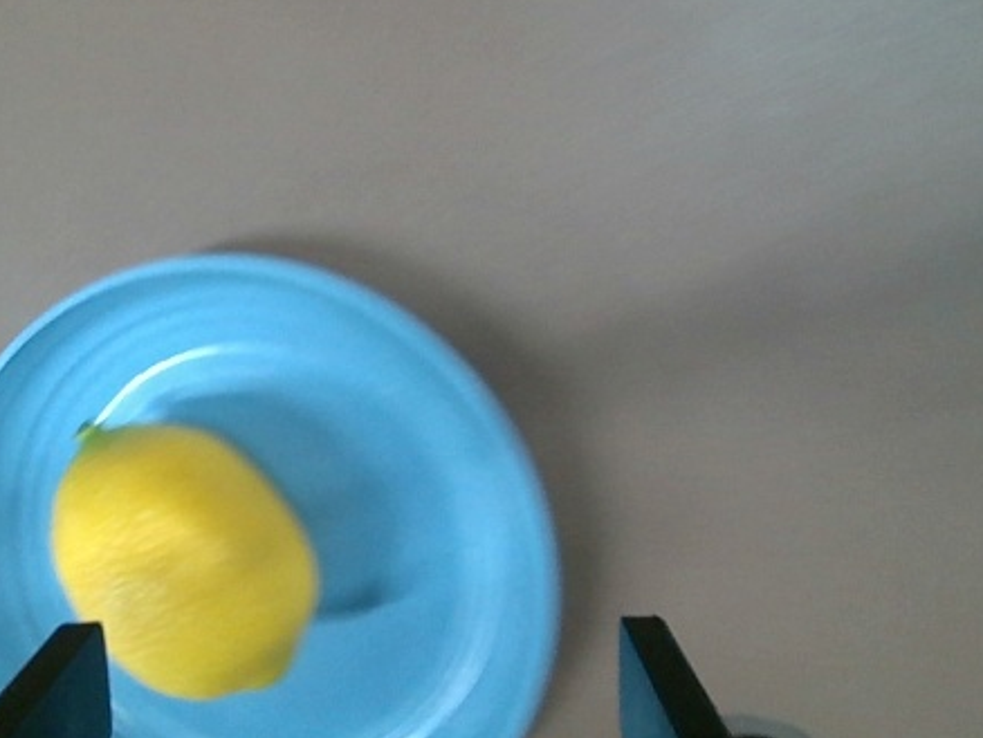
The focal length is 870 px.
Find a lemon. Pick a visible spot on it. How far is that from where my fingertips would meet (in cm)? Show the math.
Where the fingertips would meet: pixel (365, 631), depth ≈ 16.4 cm
Lemon: pixel (180, 548), depth ≈ 22.7 cm
Ahead = object depth − fingertip depth = 22.7 − 16.4 = 6.3 cm
Right of the fingertips ≈ -5.3 cm
Down from the fingertips ≈ 0.1 cm
Distance = √(ahead² + right² + down²) = √(6.3² + (-5.3)² + 0.1²) = 8.2 cm
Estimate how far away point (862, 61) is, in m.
0.236
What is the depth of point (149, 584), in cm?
22.7
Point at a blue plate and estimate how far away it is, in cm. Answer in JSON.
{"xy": [405, 703], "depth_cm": 27.2}
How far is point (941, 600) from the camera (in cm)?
25.0
